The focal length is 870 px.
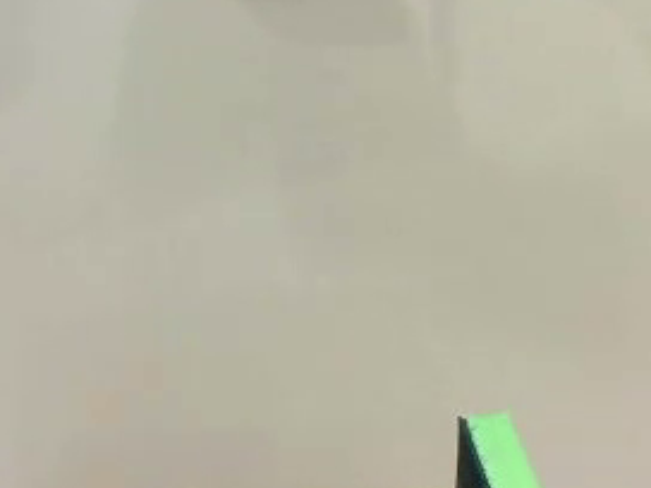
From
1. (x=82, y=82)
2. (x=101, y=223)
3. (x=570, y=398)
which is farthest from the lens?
(x=82, y=82)

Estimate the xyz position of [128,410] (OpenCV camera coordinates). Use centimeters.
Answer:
(-11.5, 9.9, 50.0)

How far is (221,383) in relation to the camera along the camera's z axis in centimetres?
50.7

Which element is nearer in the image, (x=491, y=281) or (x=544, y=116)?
(x=491, y=281)

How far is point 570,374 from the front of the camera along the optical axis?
20.07 inches

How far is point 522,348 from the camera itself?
20.36 inches

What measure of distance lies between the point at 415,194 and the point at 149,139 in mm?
181

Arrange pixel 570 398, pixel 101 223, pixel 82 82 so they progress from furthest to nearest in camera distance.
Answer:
pixel 82 82, pixel 101 223, pixel 570 398

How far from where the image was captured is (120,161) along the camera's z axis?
1.861 feet

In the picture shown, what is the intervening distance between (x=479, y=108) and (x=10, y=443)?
374 mm

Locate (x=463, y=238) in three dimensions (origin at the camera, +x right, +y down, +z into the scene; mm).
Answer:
(87, -3, 546)

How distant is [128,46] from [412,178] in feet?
0.743

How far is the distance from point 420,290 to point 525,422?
103mm

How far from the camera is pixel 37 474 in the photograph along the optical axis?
0.483m

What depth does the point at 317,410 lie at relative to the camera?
502 millimetres

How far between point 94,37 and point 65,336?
0.230 meters

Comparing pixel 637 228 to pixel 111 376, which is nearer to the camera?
pixel 111 376

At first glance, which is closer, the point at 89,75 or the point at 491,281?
the point at 491,281

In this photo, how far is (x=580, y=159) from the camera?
0.569 metres

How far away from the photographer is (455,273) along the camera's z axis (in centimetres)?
53.6

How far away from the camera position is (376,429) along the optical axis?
497 millimetres

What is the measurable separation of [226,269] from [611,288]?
0.243 meters

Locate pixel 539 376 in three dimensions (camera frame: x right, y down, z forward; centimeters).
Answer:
(13.0, 7.9, 50.9)
